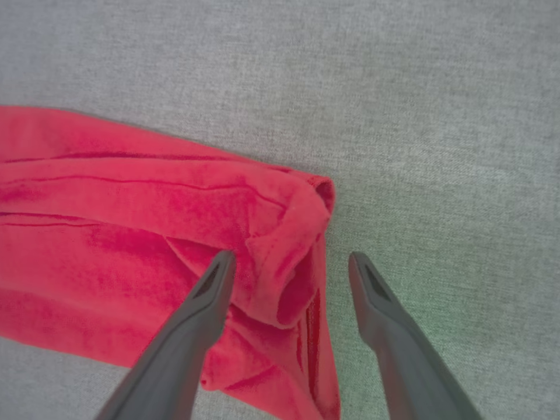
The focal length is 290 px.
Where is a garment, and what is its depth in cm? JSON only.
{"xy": [88, 233], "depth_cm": 13.1}
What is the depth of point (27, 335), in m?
0.144
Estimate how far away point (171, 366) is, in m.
0.063
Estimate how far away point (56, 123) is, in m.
0.135
